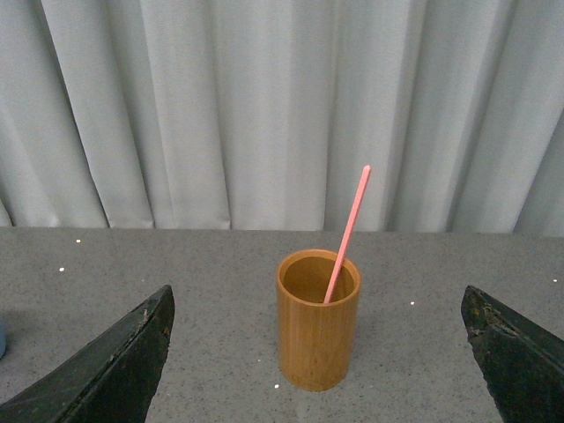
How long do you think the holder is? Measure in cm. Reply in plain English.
It measures roughly 14.9 cm.
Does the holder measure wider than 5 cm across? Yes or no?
yes
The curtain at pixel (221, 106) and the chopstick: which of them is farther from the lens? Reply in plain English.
Farther: the curtain
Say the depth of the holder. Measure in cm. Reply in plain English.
It's 31.7 cm away.
